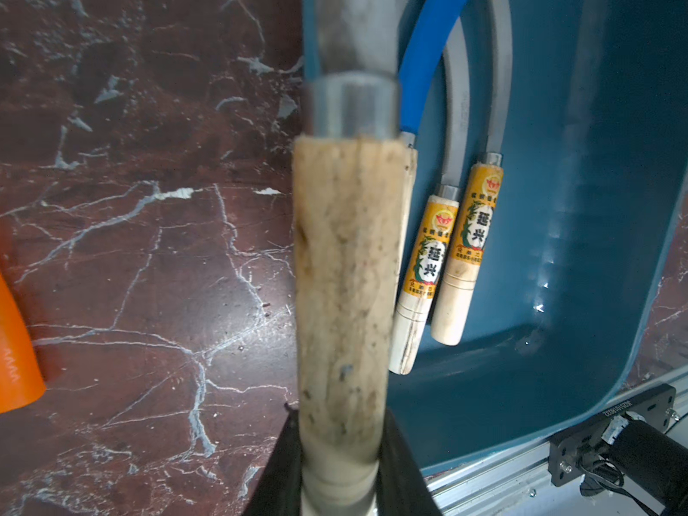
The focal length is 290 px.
How far from the camera would you say the point at [181, 297] is in inches? -> 7.3 inches
What's the z-distance of the point at [588, 234] from the camera in inches? -> 9.6 inches
What's the camera's distance to the point at [496, 226] in inches? -> 9.5 inches
Camera distance of the point at [88, 110] in inches? -> 5.9 inches
Estimate how far from the lens the point at [527, 179] is. I need it in inches. -> 9.4 inches
how far apart the point at [575, 143] and the point at [518, 392]
I need it in inches. -> 7.8 inches
Distance of the point at [518, 392] from the lens in inches? -> 9.5 inches
Checking: how far is the point at [575, 143] from my camera right now in inches? -> 9.5 inches
